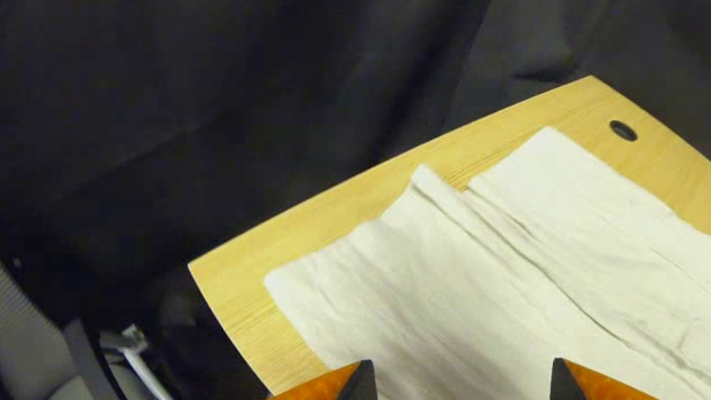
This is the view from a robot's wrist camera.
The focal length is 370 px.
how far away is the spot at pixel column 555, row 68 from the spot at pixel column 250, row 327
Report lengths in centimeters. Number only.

68.4

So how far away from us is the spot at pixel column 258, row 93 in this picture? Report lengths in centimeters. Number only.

59.6

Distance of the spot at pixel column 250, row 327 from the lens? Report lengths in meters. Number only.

0.281

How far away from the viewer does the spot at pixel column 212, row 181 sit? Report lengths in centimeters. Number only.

67.7

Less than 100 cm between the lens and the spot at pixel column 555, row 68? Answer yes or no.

yes

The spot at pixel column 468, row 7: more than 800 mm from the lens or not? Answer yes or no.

no

